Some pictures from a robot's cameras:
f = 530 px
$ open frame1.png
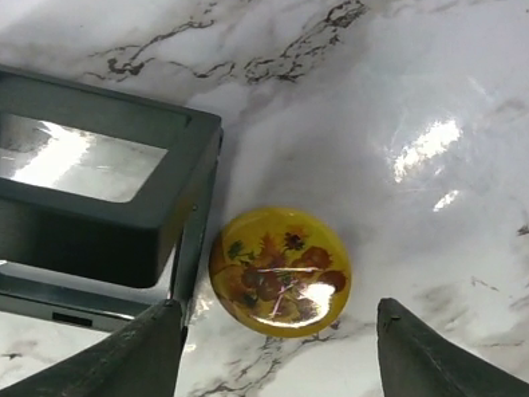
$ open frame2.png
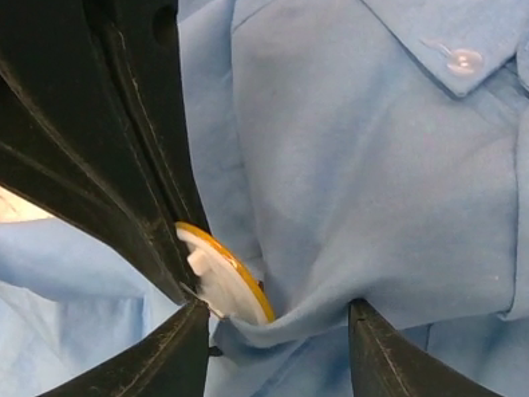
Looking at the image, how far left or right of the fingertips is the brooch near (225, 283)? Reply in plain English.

The horizontal offset in the image from the tool tip to the brooch near (225, 283) is 1.3 centimetres to the left.

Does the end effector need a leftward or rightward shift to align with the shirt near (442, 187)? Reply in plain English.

The shirt near (442, 187) lies to the gripper's right.

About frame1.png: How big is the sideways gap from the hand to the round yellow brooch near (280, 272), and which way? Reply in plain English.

The lateral offset of the round yellow brooch near (280, 272) from the gripper fingertips is 0.1 centimetres to the right.

